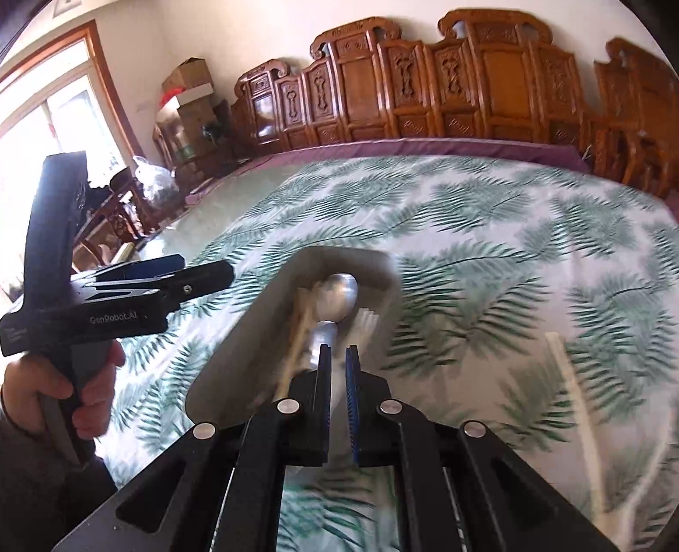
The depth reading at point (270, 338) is 26 cm.
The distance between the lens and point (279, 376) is 24 cm.
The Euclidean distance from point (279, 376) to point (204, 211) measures 66 cm.
